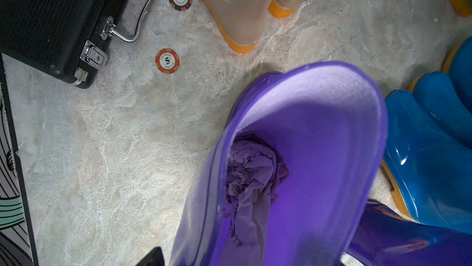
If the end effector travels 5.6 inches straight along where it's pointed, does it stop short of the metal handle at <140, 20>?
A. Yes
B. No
A
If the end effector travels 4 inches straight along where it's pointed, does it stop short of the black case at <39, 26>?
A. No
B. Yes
B
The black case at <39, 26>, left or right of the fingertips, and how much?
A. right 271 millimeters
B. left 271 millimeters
B
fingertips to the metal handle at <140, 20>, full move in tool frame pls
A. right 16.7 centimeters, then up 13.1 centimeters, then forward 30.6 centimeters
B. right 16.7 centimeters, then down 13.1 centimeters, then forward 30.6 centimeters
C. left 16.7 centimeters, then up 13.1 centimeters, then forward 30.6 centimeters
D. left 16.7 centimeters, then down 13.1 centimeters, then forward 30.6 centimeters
C
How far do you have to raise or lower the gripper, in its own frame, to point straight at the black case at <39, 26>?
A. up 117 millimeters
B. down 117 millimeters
A
